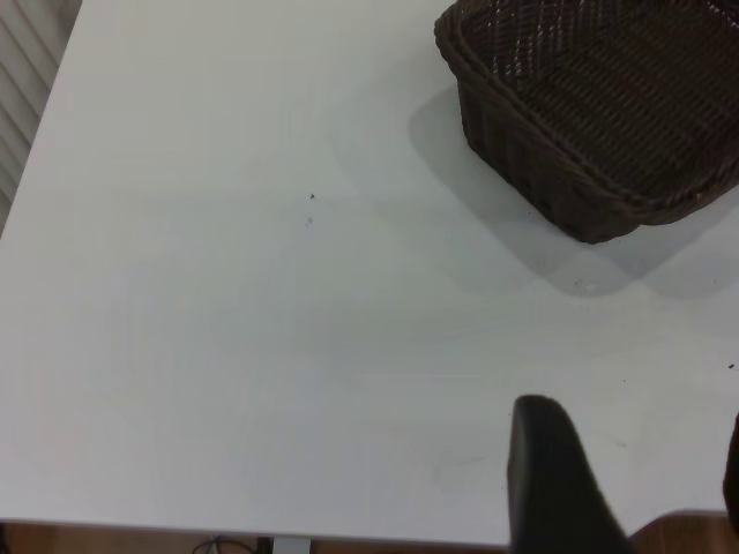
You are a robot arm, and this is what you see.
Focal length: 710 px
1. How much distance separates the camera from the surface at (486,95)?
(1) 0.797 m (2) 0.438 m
(2)
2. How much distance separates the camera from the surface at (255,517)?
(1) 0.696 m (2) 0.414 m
(2)
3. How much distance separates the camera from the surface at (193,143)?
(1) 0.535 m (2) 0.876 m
(1)
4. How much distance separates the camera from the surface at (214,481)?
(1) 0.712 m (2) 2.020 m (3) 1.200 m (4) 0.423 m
(4)
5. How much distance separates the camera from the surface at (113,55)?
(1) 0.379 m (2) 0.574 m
(2)
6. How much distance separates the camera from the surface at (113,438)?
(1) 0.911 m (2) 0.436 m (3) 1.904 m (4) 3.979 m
(2)
